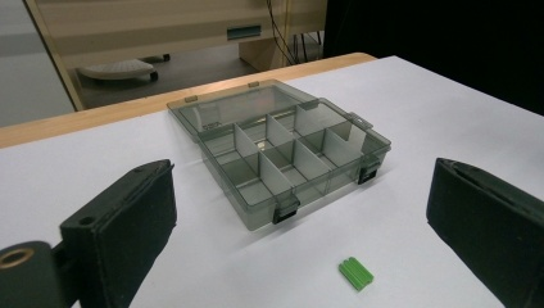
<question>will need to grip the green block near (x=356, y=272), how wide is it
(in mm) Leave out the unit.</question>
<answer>19</answer>
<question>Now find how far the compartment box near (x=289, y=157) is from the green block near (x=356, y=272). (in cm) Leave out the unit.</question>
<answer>14.8</answer>
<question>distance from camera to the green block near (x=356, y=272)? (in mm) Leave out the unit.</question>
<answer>243</answer>
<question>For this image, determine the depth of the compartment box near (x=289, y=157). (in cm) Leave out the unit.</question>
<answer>33.8</answer>
